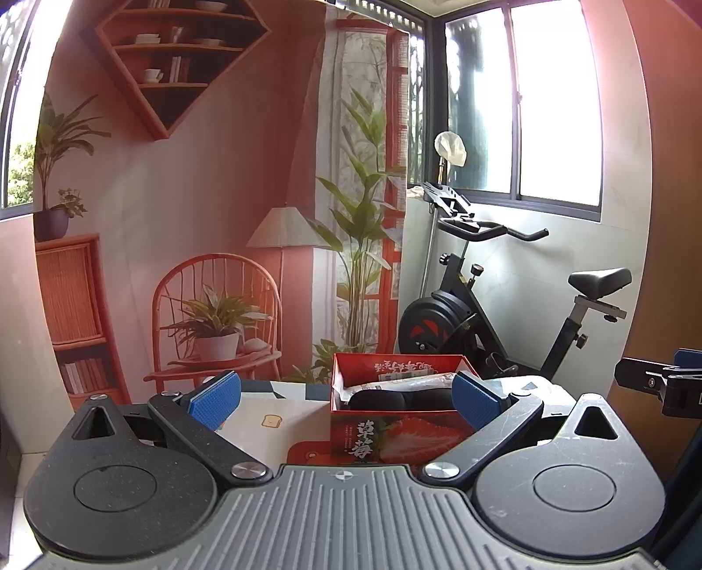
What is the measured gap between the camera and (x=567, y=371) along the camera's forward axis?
1.179 meters

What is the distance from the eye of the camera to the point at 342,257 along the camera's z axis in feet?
3.677

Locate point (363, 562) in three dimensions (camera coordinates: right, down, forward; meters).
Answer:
(0.003, 0.040, 0.037)

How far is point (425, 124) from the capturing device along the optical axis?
177.9 cm

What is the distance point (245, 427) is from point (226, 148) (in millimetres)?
727

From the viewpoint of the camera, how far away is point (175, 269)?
82.9cm

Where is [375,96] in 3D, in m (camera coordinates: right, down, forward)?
(0.112, -0.716, 1.016)

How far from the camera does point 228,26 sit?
67.7 cm

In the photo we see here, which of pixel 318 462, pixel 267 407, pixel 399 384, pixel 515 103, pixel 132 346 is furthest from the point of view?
pixel 515 103

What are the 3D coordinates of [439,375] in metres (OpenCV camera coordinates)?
(0.196, 0.164, 0.642)

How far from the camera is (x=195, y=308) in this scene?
89.1 cm

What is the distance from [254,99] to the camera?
31.72 inches

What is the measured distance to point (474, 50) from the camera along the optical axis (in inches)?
57.99

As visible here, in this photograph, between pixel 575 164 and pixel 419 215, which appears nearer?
pixel 575 164

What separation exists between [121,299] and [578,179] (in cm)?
184.1

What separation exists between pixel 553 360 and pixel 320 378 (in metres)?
0.881

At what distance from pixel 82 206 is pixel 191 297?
0.419m

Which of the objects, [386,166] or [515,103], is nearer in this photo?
[386,166]

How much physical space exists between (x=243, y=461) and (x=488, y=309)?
65.70 inches

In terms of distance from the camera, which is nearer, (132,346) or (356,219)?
(132,346)

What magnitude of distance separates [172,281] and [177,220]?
0.561 ft

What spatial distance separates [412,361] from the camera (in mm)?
740

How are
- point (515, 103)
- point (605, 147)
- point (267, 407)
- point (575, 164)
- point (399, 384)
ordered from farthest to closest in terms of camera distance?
1. point (515, 103)
2. point (575, 164)
3. point (605, 147)
4. point (267, 407)
5. point (399, 384)
